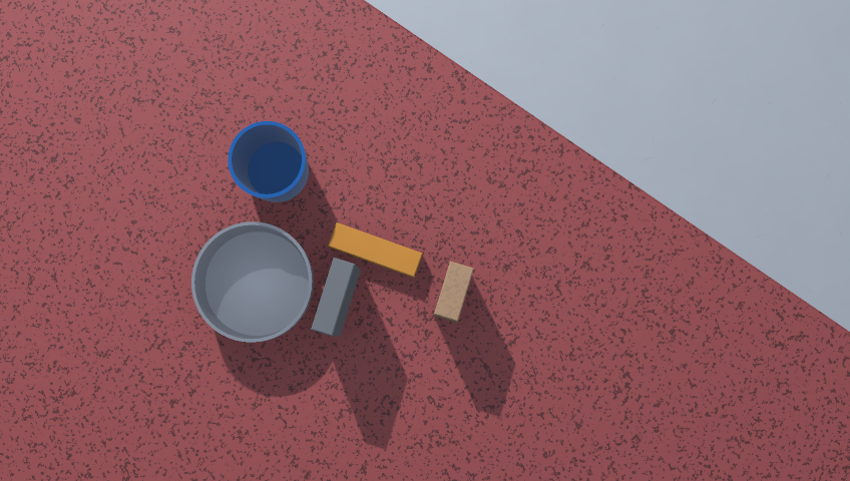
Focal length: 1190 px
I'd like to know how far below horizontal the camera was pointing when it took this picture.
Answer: 85°.
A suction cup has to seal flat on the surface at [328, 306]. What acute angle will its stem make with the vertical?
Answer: 0°.
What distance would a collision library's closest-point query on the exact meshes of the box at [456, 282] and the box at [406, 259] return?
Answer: 2 centimetres.
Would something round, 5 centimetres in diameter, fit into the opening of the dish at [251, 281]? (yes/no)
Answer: Yes.
